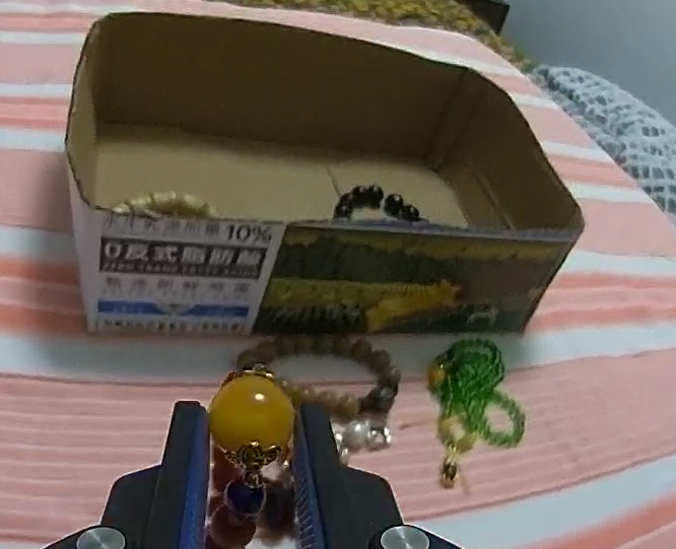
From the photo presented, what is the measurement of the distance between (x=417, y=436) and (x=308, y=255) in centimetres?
11.0

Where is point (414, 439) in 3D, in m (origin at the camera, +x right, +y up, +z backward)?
(0.041, -0.084, -0.314)

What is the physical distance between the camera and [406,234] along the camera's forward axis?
30.5cm

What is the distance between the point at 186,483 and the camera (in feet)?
0.303

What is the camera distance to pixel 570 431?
350 mm

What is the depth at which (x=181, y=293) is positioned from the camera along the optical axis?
295 millimetres

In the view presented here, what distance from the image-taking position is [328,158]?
0.479 meters

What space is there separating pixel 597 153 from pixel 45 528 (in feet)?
2.203

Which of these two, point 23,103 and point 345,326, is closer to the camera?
point 345,326

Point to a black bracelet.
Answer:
(378, 200)

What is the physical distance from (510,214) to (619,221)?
19.9 centimetres

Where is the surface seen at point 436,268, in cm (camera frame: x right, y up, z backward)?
(5.3, 0.3, -33.0)

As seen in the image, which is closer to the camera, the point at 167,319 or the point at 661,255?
the point at 167,319

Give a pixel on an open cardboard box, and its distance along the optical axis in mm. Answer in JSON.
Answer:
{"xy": [515, 190], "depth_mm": 437}

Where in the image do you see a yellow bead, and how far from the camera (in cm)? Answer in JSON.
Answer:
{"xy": [250, 415], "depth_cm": 11.7}

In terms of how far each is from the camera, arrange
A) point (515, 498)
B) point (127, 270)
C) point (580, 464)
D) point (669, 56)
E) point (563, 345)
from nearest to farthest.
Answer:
point (127, 270) → point (515, 498) → point (580, 464) → point (563, 345) → point (669, 56)

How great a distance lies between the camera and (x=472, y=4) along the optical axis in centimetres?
249.5

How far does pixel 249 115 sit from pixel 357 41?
98 mm

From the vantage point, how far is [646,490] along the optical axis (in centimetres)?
33.1

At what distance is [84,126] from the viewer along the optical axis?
330 millimetres
